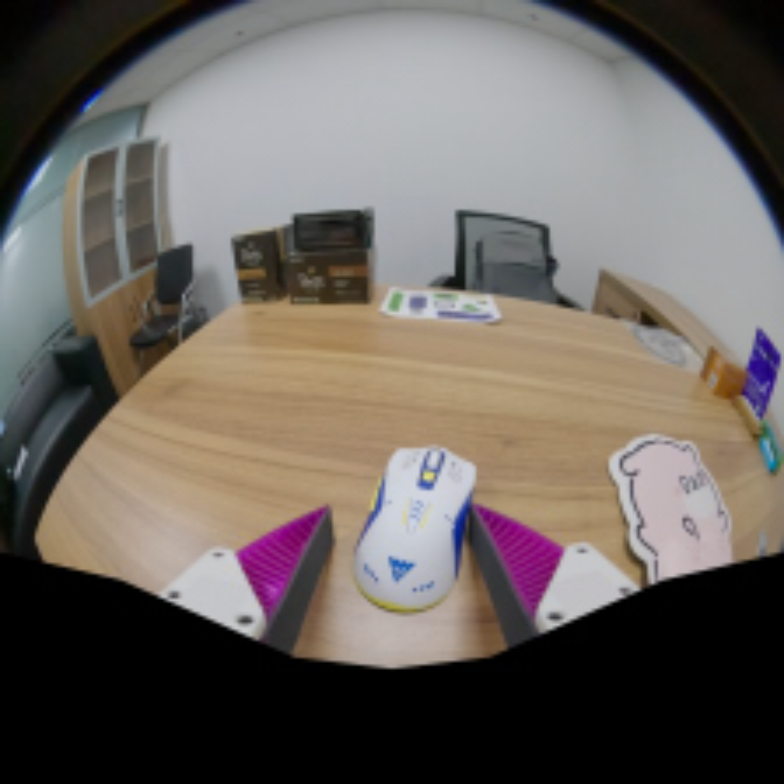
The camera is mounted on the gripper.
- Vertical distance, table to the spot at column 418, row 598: 1.8 centimeters
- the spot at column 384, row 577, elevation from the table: 2.8 centimeters
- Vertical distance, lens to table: 19.2 centimeters
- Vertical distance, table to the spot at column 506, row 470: 0.0 centimeters
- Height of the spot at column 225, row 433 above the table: 0.0 centimeters
